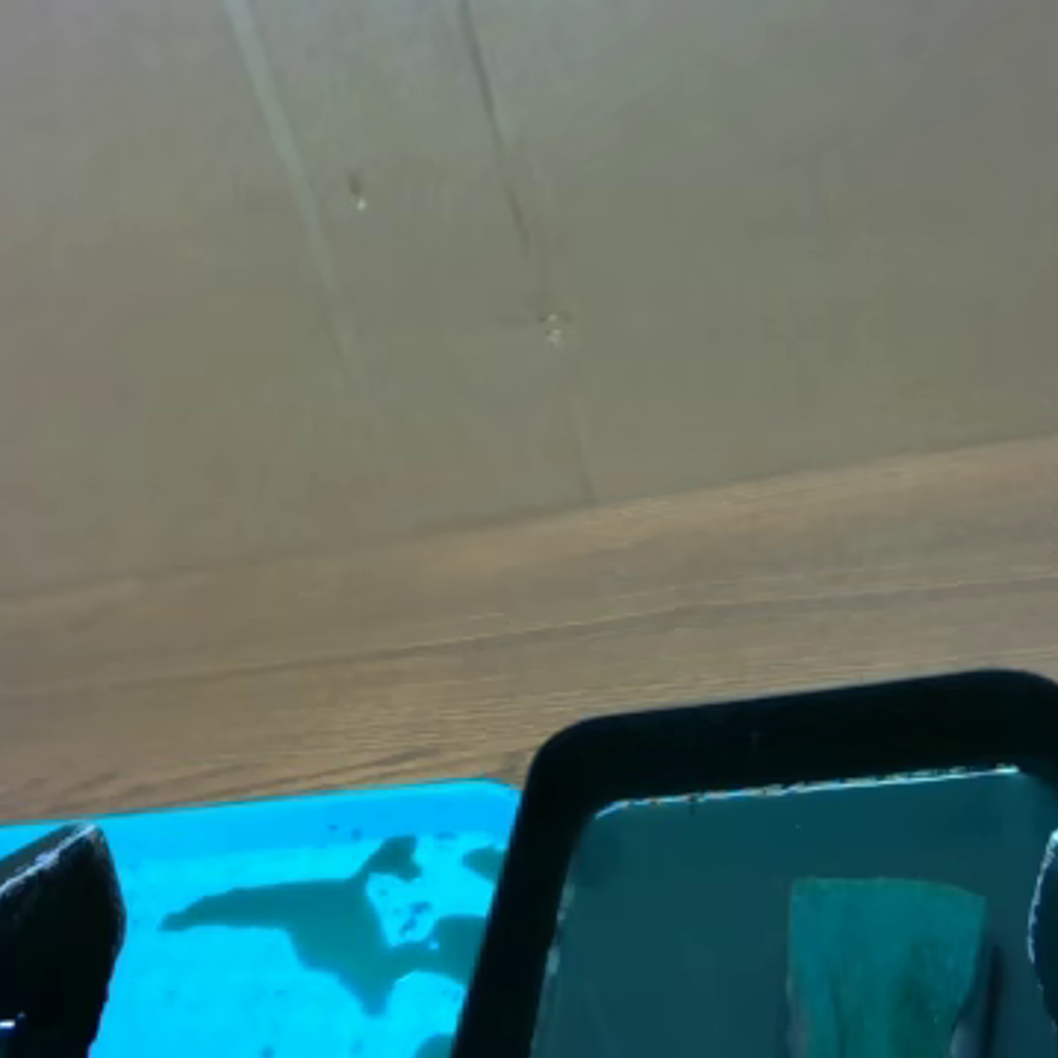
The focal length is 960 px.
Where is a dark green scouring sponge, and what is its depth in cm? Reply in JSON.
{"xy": [891, 959], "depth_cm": 25.2}
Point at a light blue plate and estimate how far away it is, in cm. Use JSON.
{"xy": [307, 900], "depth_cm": 37.3}
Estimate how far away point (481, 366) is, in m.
0.643
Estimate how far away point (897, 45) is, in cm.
51.6
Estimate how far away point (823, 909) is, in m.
0.270
